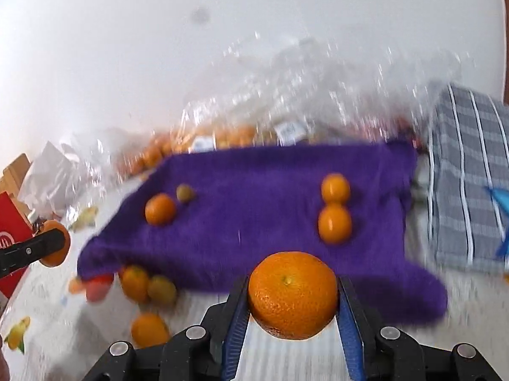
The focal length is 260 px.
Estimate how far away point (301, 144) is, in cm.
33.9
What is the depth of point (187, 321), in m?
0.20
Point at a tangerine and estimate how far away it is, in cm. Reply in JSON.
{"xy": [159, 210], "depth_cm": 28.5}
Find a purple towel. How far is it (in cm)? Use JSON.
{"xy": [258, 202], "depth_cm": 30.4}
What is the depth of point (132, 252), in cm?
22.2
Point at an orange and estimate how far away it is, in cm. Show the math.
Location: (291, 288)
Opposite edges: (248, 295), (337, 295)
Size in pixels = 337 - 248 = 89 px
True size ≈ 3.7 cm
Distance = focal length * true size / size in pixels = 260 * 3.7 / 89 = 10.8 cm
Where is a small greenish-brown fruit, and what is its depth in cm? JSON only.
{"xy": [161, 291], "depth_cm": 20.4}
